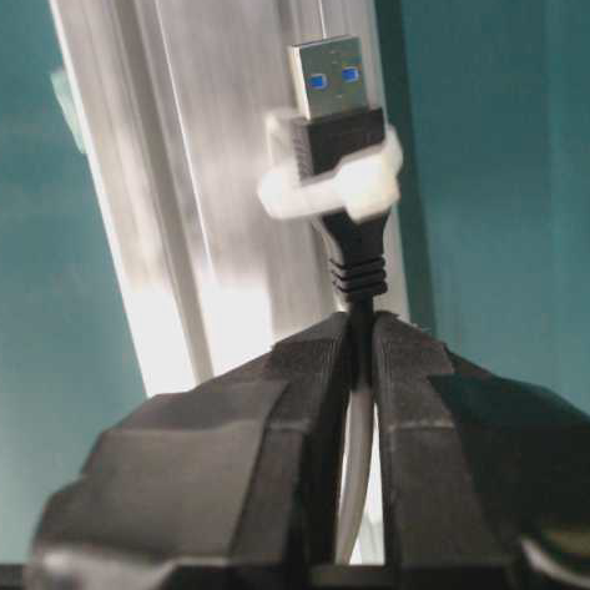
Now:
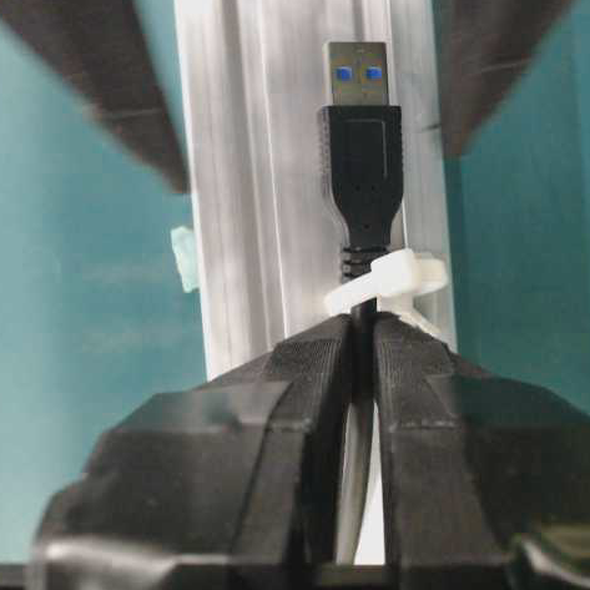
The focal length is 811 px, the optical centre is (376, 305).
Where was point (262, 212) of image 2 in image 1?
[155, 70]
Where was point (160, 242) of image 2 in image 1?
[42, 96]
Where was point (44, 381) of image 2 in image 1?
out of view
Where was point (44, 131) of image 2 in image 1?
out of view
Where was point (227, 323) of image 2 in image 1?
[131, 207]
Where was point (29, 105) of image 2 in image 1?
out of view
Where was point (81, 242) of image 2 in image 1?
out of view
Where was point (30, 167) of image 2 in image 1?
out of view
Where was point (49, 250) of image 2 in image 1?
out of view
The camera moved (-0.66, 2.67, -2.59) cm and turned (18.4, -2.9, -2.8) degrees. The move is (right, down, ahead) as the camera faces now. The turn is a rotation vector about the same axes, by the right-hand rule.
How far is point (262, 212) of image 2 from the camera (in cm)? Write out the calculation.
Same point in image 1: (155, 70)
Lens distortion: small
With the camera's turn undone = (155, 70) rotated by (-18.4, 2.9, 2.8) degrees = (212, 329)
Disparity in y = 329 - 212 = 117 px
Pixels from centre = 329 - 305 = 24 px
Depth = (focal length × move down - pixels from centre × move ahead) / disparity = (811 × 2.67 - 24 × (-2.59)) / 117 = (2165.37 - (-62.16)) / 117 = 2227.53 / 117 = 19.0 cm
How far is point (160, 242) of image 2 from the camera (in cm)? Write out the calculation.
Same point in image 1: (42, 96)
Lens distortion: small
With the camera's turn undone = (42, 96) rotated by (-18.4, 2.9, 2.8) degrees = (103, 348)
Disparity in y = 348 - 242 = 106 px
Pixels from centre = 348 - 305 = 43 px
Depth = (focal length × move down - pixels from centre × move ahead) / disparity = (811 × 2.67 - 43 × (-2.59)) / 106 = (2165.37 - (-111.37)) / 106 = 2276.74 / 106 = 21.5 cm
